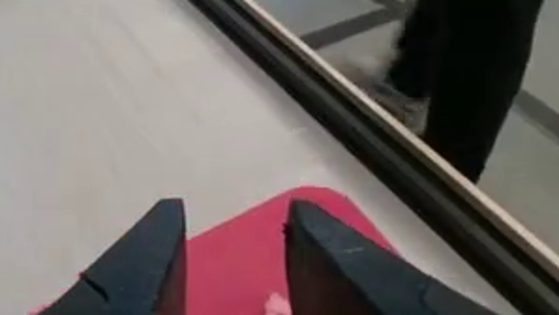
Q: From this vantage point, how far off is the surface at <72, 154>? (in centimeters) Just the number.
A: 33.8
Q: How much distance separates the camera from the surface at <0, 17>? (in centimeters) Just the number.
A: 42.4
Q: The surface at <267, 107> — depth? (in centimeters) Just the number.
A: 37.6
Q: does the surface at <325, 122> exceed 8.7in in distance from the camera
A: Yes.
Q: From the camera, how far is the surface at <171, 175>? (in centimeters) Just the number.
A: 33.4
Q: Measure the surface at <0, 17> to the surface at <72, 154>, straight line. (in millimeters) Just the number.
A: 158
